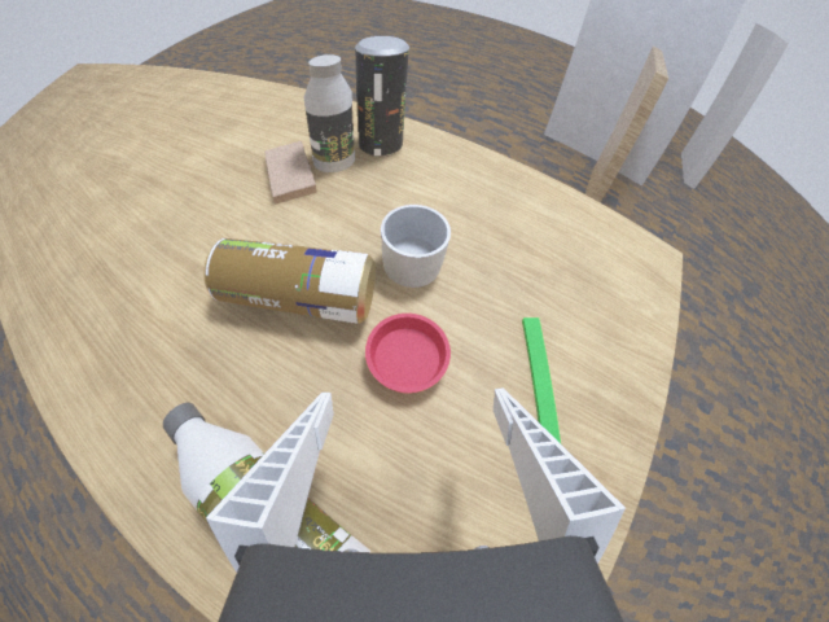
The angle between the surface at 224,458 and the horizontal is 30 deg.
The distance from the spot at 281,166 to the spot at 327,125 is 7.6 centimeters.
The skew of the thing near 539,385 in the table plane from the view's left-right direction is 88 deg.
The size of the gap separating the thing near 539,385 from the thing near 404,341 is 6.9 centimeters.
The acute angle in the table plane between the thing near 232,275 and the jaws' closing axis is 9 deg.
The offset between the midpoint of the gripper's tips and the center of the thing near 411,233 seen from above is 14.7 centimeters.
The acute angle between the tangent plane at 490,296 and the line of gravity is 90 deg.
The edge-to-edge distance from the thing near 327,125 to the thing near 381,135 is 0.8 centimeters.
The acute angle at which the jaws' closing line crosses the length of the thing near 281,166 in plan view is 69 deg.
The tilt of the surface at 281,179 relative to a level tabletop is 0 deg.
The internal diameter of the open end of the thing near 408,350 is 5.6 centimeters.
